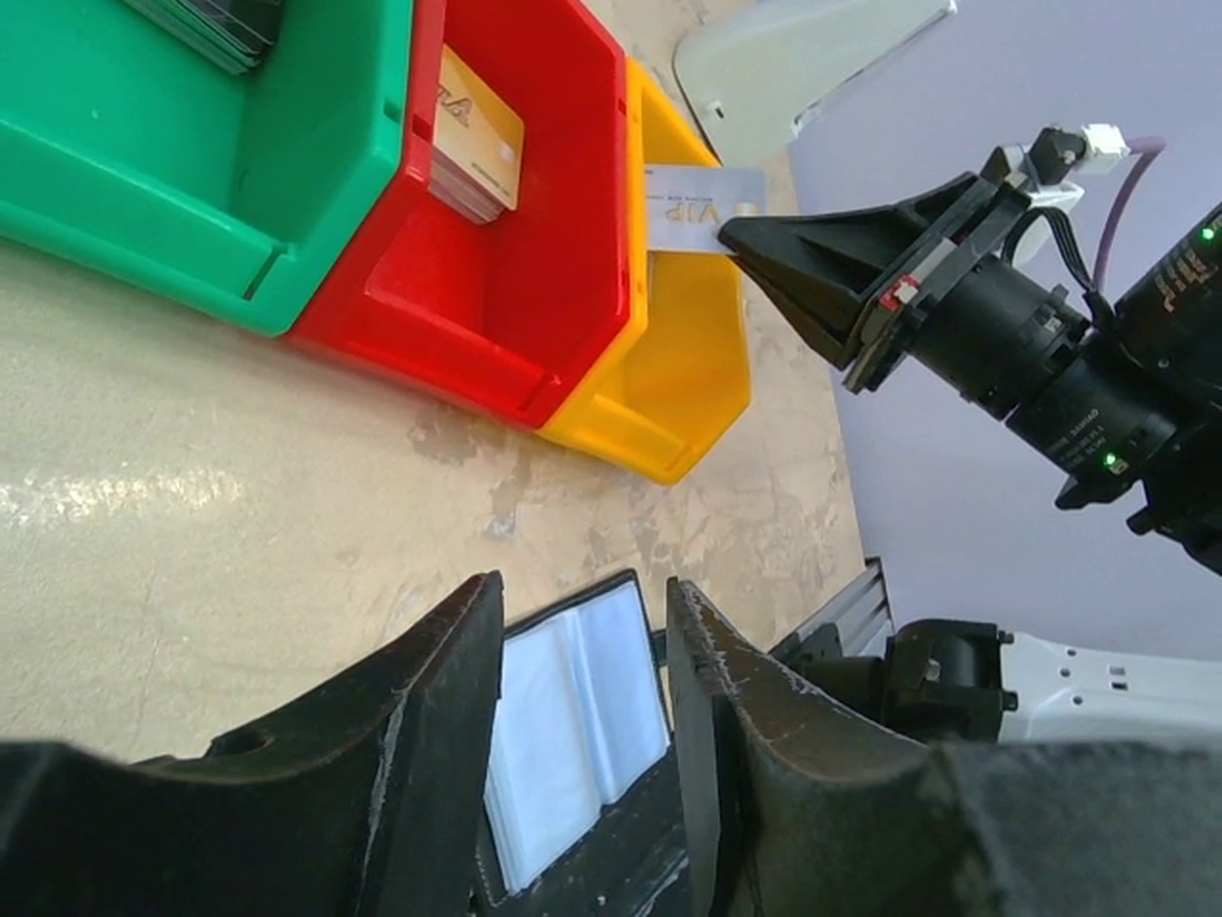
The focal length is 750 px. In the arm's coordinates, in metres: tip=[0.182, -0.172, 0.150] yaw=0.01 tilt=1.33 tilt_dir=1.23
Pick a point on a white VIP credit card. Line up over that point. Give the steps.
White VIP credit card: at (694, 199)
Where the gripper would land: (210, 625)
Offset right in the picture ≈ 0.155 m
Offset up in the picture ≈ 0.210 m
Picture right, in the arm's axes = (cos(yaw), sin(yaw)) = (cos(0.01), sin(0.01)) = (1.000, 0.010)
Picture up, in the arm's axes = (-sin(yaw), cos(yaw)) = (-0.010, 1.000)
Move = offset right × picture right + offset up × picture up = 0.155 × (1.000, 0.010) + 0.210 × (-0.010, 1.000) = (0.153, 0.212) m
Target = tip + move = (0.182, -0.172) + (0.153, 0.212) = (0.335, 0.040) m
Distance to move = √(0.153² + 0.212²) = 0.261 m
Lined up before moving (within 0.02 m)? 0.261 ≥ 0.02, so no
